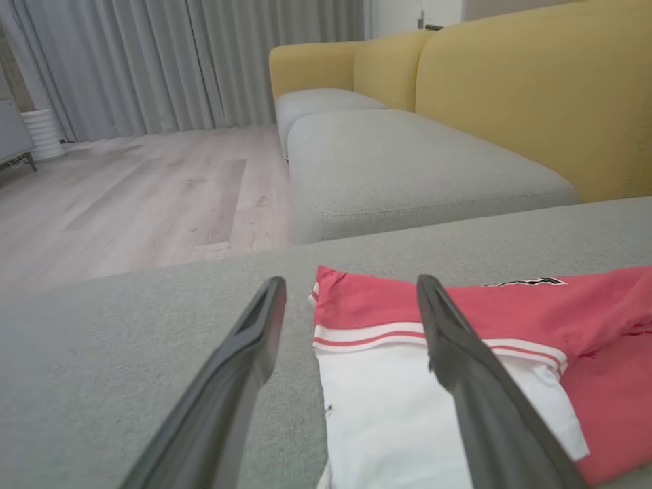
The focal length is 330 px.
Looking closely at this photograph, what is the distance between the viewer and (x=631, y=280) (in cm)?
23.2

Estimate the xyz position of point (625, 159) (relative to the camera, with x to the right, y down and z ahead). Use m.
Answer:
(0.579, -0.167, 0.591)

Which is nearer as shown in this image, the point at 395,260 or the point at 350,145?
the point at 395,260

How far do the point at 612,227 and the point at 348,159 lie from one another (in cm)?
51.9

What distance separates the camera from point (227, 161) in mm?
2252

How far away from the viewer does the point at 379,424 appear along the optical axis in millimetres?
168

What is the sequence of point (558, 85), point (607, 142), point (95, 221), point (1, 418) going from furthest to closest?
point (95, 221) > point (558, 85) > point (607, 142) > point (1, 418)

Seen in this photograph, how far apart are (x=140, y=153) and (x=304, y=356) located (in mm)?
2919

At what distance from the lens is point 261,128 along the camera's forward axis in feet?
10.759

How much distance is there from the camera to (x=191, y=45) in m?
3.102

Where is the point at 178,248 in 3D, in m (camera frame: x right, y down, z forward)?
(-0.529, 0.017, 1.234)

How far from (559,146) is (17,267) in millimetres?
1729

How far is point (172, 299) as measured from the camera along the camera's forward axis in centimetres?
32.2

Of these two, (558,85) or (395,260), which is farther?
(558,85)

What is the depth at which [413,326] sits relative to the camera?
21.4cm

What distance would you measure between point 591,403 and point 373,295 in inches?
5.68

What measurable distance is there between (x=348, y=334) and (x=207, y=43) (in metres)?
3.618

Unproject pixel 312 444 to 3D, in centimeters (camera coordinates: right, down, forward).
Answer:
(-0.7, 11.1, 17.9)

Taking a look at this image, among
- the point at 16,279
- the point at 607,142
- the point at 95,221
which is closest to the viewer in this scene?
the point at 607,142

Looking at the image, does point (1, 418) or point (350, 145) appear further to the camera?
point (350, 145)

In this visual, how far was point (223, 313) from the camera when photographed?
11.43 inches

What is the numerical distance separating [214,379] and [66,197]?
2.244 metres

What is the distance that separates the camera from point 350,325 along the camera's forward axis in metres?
0.228
